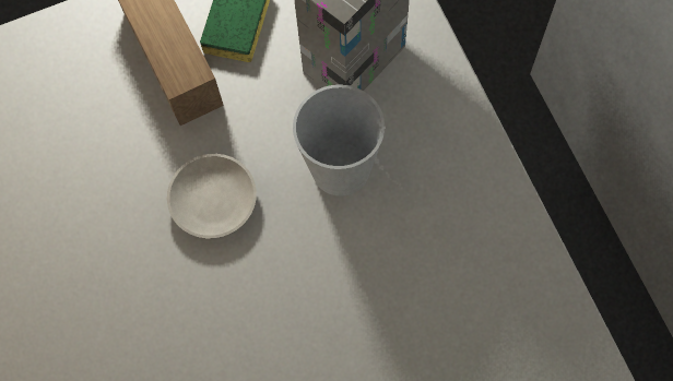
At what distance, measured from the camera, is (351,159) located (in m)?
1.020

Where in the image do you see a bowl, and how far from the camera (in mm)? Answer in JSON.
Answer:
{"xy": [211, 195], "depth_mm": 1010}

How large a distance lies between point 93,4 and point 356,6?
36.1 centimetres

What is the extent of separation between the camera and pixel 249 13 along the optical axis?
1059 mm

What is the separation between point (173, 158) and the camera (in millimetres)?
1030

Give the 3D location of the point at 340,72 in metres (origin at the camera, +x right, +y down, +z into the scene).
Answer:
(0.004, -0.117, 0.977)

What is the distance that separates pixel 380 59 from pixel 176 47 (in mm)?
211

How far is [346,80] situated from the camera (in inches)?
38.75

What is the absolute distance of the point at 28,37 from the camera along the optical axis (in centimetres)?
108.4

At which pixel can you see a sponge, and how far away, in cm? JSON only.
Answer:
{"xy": [235, 19], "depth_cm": 105.8}

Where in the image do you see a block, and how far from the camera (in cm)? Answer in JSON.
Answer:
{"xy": [167, 44], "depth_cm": 100.3}

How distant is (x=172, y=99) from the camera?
38.77 inches

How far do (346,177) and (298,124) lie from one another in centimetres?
6.8

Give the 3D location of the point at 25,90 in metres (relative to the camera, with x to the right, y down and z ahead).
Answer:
(-0.338, -0.110, 1.062)

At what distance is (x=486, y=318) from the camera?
96.3cm

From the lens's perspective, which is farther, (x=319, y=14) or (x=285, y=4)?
(x=285, y=4)

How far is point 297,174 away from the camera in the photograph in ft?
3.348

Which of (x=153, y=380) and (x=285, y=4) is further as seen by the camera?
(x=285, y=4)

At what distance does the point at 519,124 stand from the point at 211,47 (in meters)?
0.940
